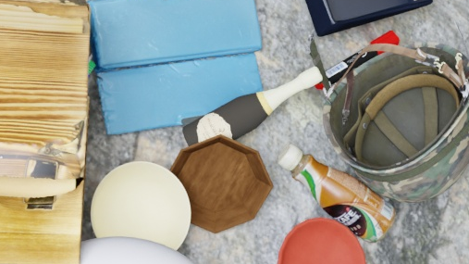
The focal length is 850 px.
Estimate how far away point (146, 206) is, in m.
0.969
